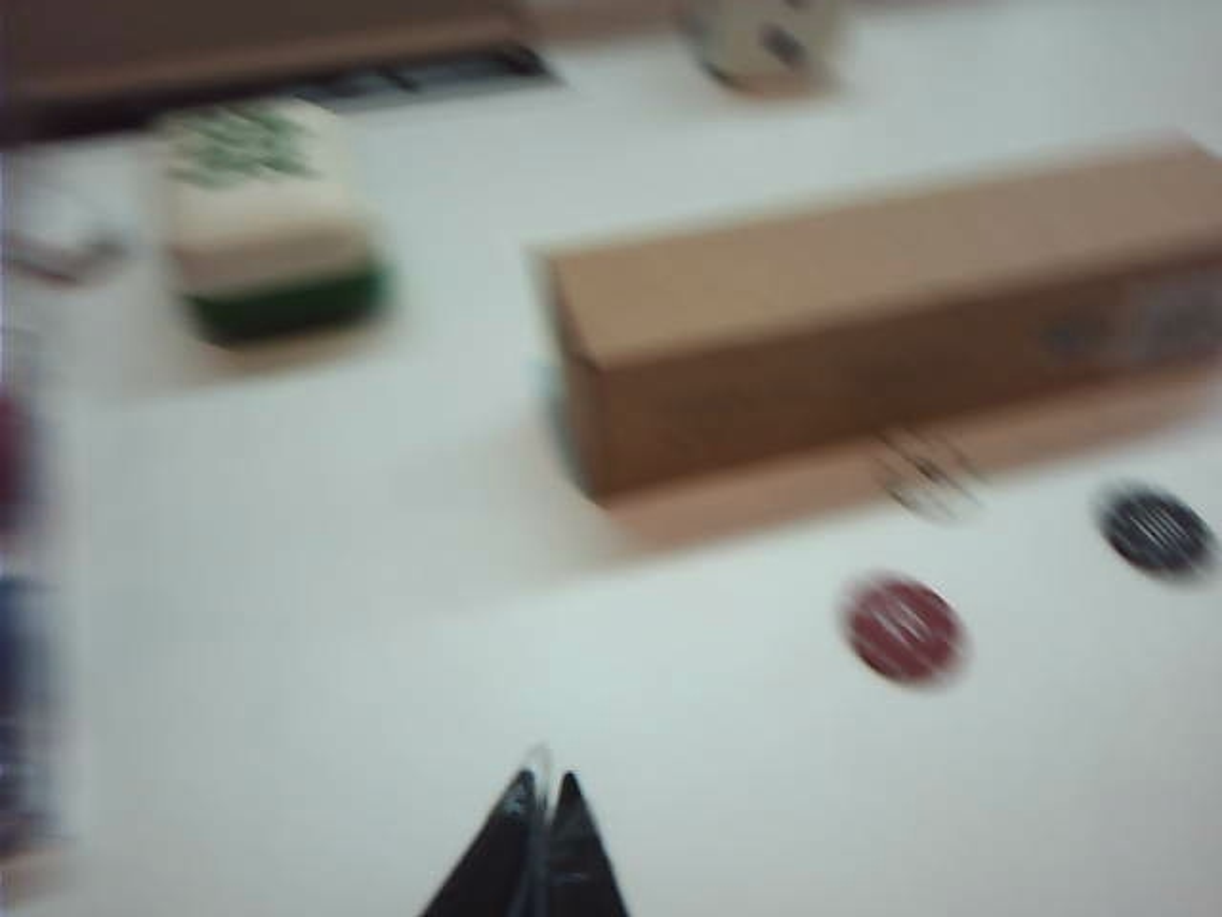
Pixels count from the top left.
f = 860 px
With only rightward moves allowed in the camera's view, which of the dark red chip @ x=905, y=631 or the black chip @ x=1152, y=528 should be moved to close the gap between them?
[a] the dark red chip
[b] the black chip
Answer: a
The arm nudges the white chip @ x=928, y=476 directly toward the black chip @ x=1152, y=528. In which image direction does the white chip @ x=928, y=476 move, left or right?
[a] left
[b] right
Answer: b
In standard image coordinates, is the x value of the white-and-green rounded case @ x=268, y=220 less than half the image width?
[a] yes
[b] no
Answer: a
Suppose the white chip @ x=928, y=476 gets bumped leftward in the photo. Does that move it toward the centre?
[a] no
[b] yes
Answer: b
